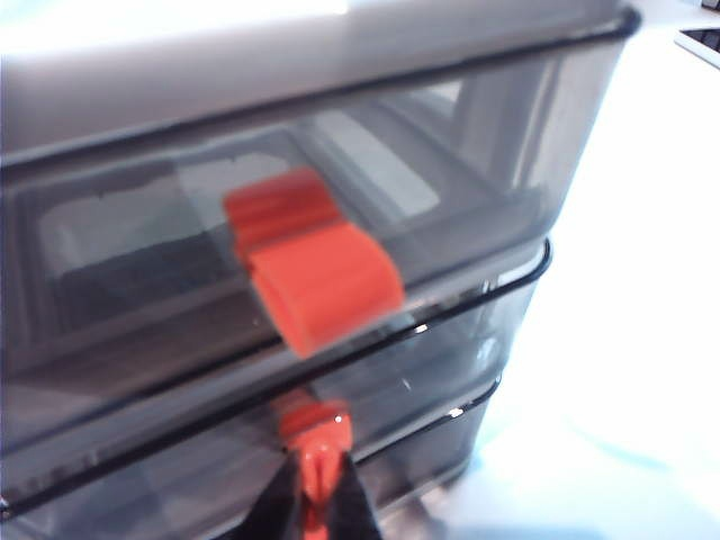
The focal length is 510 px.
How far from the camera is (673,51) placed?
455 mm

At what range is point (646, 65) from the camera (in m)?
0.43

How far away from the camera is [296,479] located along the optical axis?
88 mm

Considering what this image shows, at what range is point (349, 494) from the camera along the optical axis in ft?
0.27

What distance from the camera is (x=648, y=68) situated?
42.9cm

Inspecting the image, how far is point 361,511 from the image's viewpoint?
8.0 centimetres

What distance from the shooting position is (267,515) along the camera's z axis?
0.259 feet
